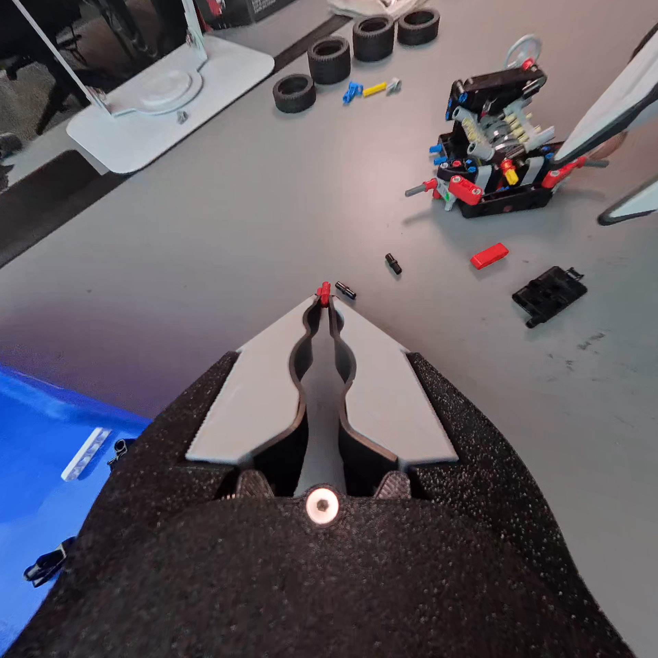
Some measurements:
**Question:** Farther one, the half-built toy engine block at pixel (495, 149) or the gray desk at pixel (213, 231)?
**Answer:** The gray desk

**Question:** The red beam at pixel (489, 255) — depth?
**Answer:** 17.8 centimeters

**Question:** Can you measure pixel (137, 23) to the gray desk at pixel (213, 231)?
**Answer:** 281.0 centimeters

